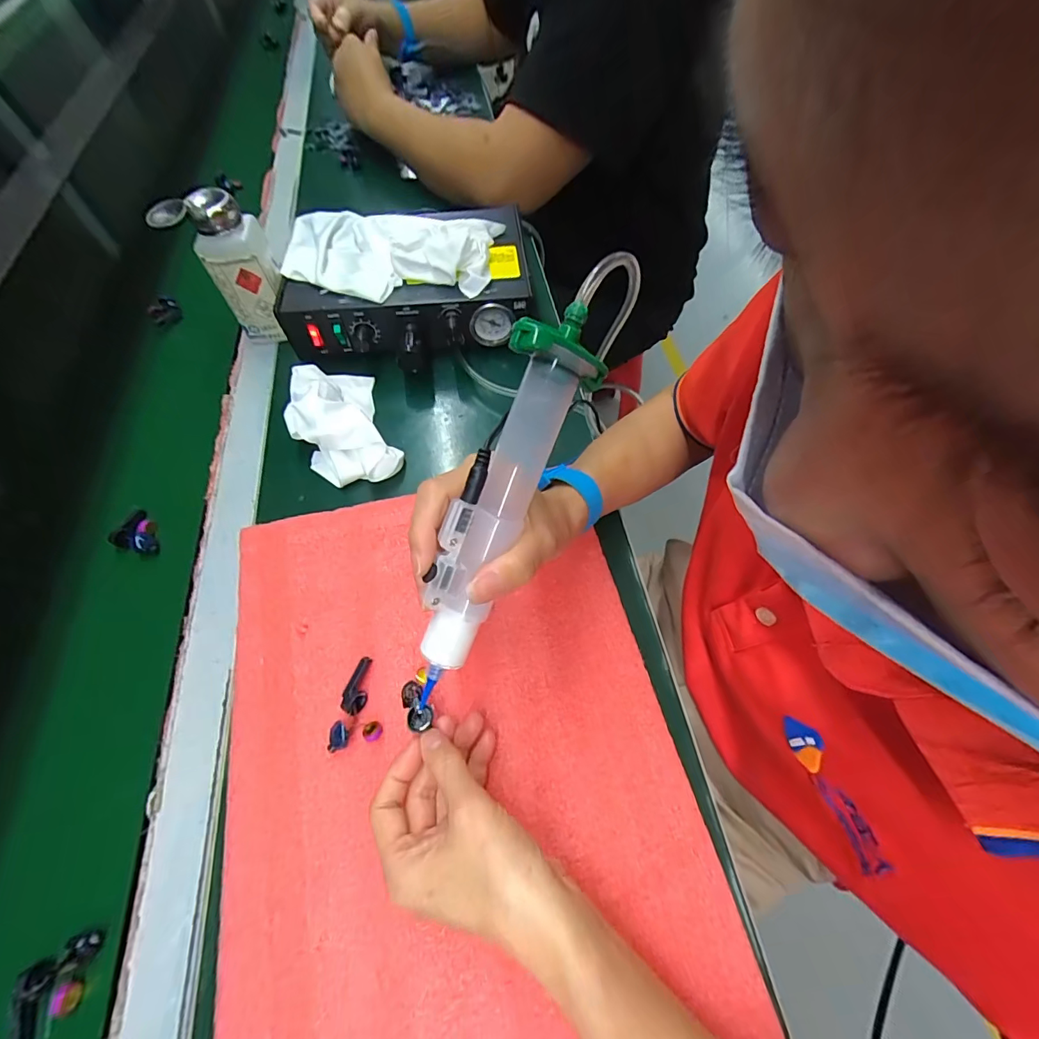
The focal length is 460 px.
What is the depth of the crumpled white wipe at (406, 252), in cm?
43.5
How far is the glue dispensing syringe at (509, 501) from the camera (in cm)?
21.3
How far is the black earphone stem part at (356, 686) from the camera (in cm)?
29.6
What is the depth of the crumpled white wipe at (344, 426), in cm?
39.8
